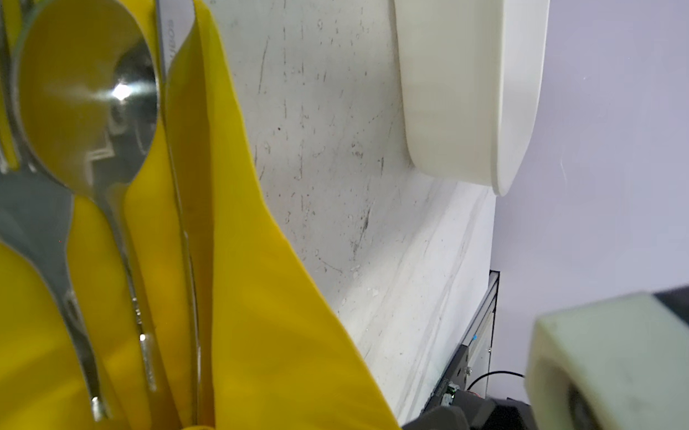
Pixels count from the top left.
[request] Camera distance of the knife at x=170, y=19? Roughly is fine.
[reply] 11 centimeters
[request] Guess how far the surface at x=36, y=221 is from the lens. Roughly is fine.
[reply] 9 centimeters
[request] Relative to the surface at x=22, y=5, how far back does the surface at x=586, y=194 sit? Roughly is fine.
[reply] 52 centimeters
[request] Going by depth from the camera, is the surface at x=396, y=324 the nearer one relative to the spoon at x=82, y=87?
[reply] no
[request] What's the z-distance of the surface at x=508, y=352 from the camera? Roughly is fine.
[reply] 75 centimeters
